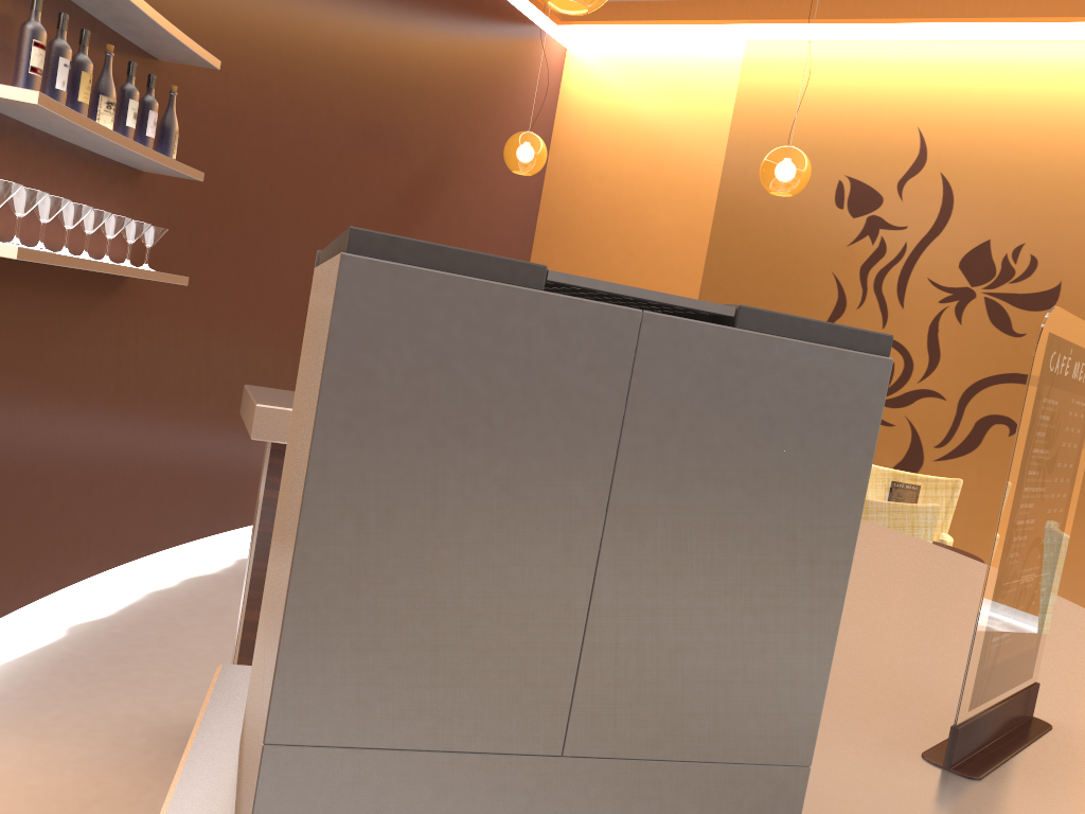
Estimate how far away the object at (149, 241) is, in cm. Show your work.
Edge pixels: (150, 223), (146, 270)
True size ≈ 18.4 cm
Size in the image = √((150 − 146)² + (270 − 223)²) = 47 px
Focal length ≈ 940 px
Distance = focal length × true size ÷ size in the image = 940 × 18.4 ÷ 47 = 368.0 cm
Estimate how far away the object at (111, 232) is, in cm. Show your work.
Edge pixels: (126, 217), (102, 261)
True size ≈ 18.3 cm
Size in the image = √((126 − 102)² + (261 − 217)²) = 50 px
Distance = focal length × true size ÷ size in the image = 940 × 18.3 ÷ 50 = 344.0 cm
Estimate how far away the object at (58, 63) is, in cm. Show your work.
Edge pixels: (64, 12), (53, 99)
True size ≈ 26.7 cm
Size in the image = √((64 − 53)² + (99 − 12)²) = 88 px
Distance = focal length × true size ÷ size in the image = 940 × 26.7 ÷ 88 = 285.2 cm
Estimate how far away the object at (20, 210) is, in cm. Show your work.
Edge pixels: (15, 182), (15, 246)
True size ≈ 18.8 cm
Size in the image = 246 − 182 = 64 px
Distance = focal length × true size ÷ size in the image = 940 × 18.8 ÷ 64 = 276.1 cm
